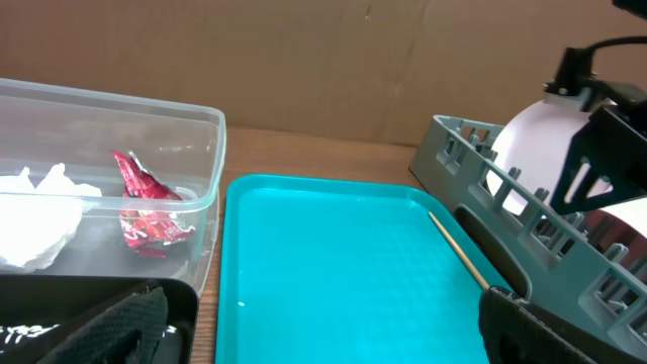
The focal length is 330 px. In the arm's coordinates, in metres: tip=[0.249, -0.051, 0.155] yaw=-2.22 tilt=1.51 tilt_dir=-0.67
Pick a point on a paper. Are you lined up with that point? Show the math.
Paper: at (38, 217)
Spot straight below the gripper: below the image
Gap right in the image ≈ -0.167 m
Gap up in the image ≈ 0.104 m
Image right, in the arm's axes = (cos(yaw), sin(yaw)) = (cos(-2.22), sin(-2.22)) = (-0.605, -0.797)
Image up, in the arm's axes = (-sin(yaw), cos(yaw)) = (0.797, -0.605)
Move = gap right × image right + gap up × image up = -0.167 × (-0.605, -0.797) + 0.104 × (0.797, -0.605) = (0.184, 0.070) m
Target = tip + move = (0.249, -0.051) + (0.184, 0.070) = (0.433, 0.019) m
Distance to move = √(0.184² + 0.070²) = 0.197 m
Lined up (within 0.02 m)? 0.197 ≥ 0.02, so no
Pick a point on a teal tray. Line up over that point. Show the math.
Teal tray: at (351, 289)
Spot straight below the gripper: below the image
Gap right in the image ≈ 0.068 m
Gap up in the image ≈ 0.161 m
Image right, in the arm's axes = (cos(yaw), sin(yaw)) = (cos(-2.22), sin(-2.22)) = (-0.605, -0.797)
Image up, in the arm's axes = (-sin(yaw), cos(yaw)) = (0.797, -0.605)
Move = gap right × image right + gap up × image up = 0.068 × (-0.605, -0.797) + 0.161 × (0.797, -0.605) = (0.087, -0.152) m
Target = tip + move = (0.249, -0.051) + (0.087, -0.152) = (0.336, -0.203) m
Distance to move = √(0.087² + (-0.152)²) = 0.175 m
Lined up before the move (within 0.02 m)? 0.175 ≥ 0.02, so no
